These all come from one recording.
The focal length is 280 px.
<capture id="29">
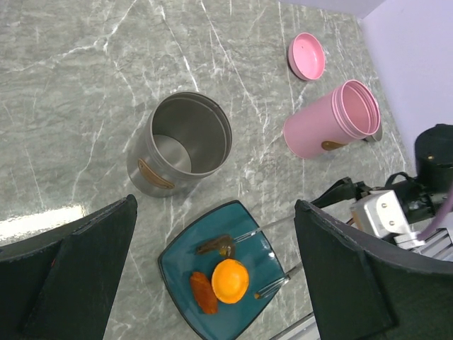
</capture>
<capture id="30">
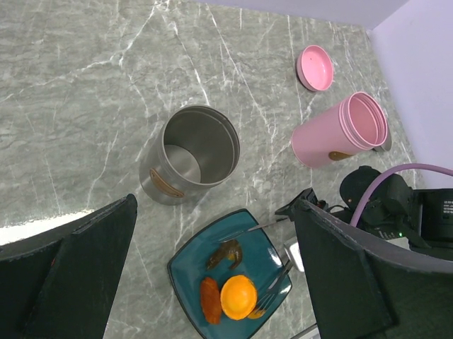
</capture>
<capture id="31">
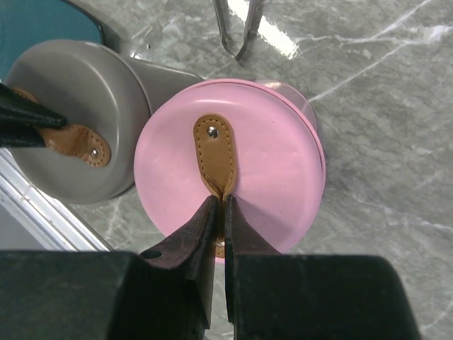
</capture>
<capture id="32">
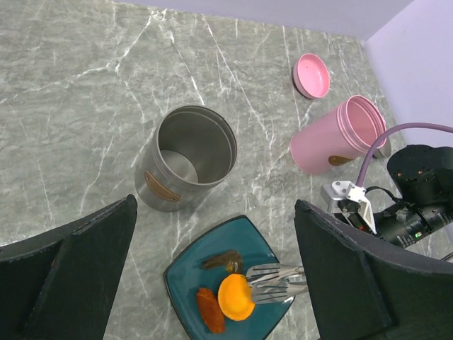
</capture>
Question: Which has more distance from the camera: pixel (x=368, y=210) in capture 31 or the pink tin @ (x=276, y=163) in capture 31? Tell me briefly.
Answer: Pixel (x=368, y=210) in capture 31, by depth.

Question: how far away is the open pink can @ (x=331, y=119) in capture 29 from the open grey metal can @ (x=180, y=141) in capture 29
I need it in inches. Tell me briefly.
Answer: Approximately 10.6 inches.

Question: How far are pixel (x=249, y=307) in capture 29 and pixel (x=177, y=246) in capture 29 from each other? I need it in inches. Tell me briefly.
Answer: 6.3 inches or so.

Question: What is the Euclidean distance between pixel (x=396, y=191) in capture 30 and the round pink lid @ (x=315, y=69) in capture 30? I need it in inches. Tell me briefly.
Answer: Just about 18.6 inches.

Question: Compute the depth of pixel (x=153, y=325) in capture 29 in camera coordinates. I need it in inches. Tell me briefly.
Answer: I'd estimate 15.5 inches.

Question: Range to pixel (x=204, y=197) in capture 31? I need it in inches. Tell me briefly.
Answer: Depth: 5.9 inches.

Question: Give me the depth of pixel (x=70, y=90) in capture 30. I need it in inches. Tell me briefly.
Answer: Roughly 17.2 inches from the viewpoint.

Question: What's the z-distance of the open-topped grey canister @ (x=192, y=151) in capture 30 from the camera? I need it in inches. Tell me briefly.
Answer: It's about 18.7 inches away.

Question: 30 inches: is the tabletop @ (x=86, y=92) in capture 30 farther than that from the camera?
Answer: no

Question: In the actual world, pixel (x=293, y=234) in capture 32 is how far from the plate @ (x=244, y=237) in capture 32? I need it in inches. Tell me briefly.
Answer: Roughly 4.8 inches.

